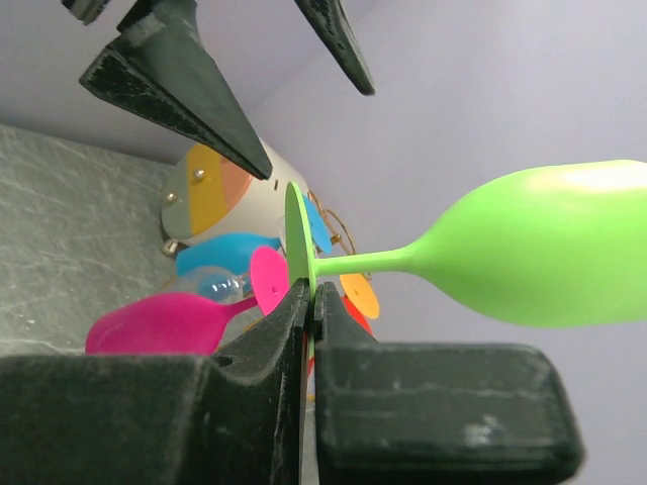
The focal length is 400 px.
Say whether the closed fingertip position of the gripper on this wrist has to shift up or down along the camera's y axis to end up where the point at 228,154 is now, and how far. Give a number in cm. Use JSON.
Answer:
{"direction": "up", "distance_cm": 5.4}

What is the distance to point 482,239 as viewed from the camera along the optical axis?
0.545ft

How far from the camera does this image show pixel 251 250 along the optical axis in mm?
449

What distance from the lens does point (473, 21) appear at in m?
0.729

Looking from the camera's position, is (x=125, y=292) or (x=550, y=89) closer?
(x=125, y=292)

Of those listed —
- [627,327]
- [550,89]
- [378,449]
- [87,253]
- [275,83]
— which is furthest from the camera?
[275,83]

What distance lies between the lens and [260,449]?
0.180 feet

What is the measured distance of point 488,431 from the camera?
0.030m

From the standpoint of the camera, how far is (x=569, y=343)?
2.198 ft

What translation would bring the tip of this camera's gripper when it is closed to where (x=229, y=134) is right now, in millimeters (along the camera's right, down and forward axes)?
(-40, -61, 18)

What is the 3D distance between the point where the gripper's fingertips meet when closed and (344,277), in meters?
0.316

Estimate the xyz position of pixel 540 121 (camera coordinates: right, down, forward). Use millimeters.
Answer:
(364, -205, 687)

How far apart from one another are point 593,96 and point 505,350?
0.789m

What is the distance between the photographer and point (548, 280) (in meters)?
0.160

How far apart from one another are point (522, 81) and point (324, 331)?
0.757 metres

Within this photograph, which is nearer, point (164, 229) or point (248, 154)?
point (248, 154)

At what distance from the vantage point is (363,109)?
2.675 feet

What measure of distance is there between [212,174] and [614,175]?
63.5 centimetres

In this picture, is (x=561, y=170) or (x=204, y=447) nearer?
(x=204, y=447)

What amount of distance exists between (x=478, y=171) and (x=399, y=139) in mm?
165

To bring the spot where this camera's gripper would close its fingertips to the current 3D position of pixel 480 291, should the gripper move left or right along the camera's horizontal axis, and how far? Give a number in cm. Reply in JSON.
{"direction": "right", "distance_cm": 6.8}

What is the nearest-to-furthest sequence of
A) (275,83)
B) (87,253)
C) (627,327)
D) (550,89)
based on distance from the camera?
(87,253), (627,327), (550,89), (275,83)

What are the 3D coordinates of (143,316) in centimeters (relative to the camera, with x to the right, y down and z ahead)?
(-15.2, 6.2, 31.9)

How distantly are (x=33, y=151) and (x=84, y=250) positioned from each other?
7.04 inches

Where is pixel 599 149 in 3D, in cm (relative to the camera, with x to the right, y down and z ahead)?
(44.4, -15.0, 65.0)

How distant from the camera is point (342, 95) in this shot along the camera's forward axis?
833 mm

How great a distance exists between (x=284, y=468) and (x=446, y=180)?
736 mm
